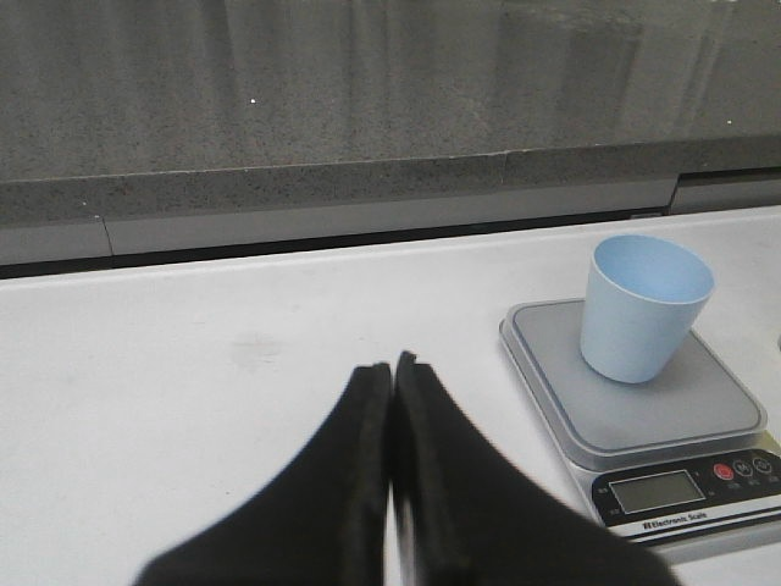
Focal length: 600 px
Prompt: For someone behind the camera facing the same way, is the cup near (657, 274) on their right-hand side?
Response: Yes

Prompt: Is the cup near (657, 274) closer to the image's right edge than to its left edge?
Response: Yes

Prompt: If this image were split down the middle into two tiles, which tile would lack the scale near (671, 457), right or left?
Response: Left

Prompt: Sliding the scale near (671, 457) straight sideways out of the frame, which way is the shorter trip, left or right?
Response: Right

